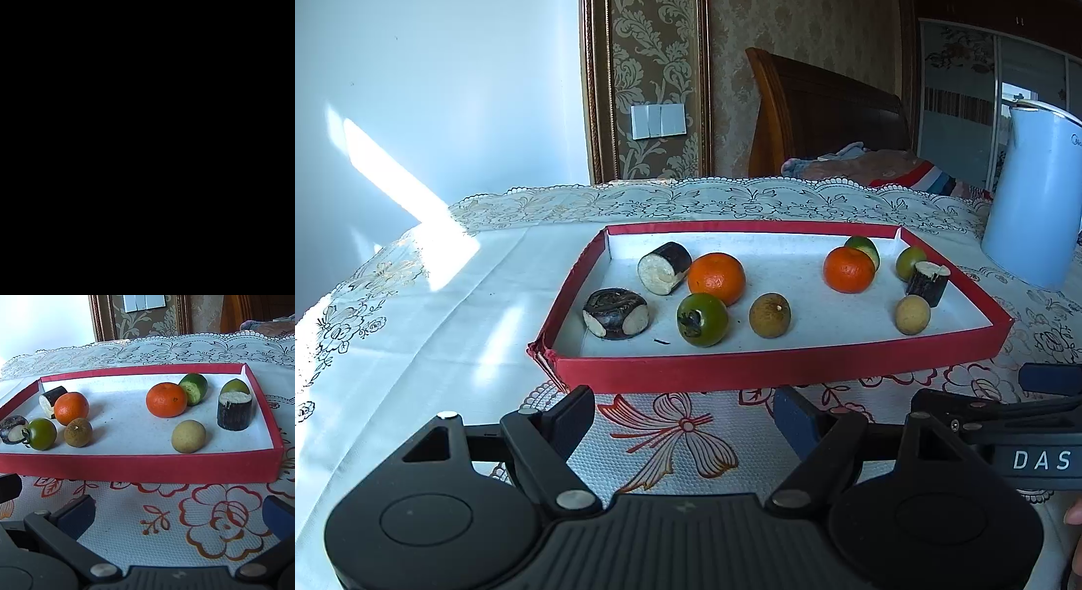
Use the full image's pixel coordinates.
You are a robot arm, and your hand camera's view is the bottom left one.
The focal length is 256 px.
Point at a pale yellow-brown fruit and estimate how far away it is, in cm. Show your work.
Pixel: (188, 436)
Edge pixels: (171, 436), (207, 436)
Size in pixels = 207 - 171 = 36 px
Actual size ≈ 3.1 cm
Distance = focal length * actual size / size in pixels = 256 * 3.1 / 36 = 22.0 cm
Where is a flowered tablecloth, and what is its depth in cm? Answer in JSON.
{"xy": [219, 526], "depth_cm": 16.4}
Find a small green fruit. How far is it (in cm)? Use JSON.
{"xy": [234, 387], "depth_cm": 26.4}
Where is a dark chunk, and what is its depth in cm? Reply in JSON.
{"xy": [234, 410], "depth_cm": 23.6}
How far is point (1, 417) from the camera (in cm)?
27.9
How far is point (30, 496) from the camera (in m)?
0.195
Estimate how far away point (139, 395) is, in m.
0.334
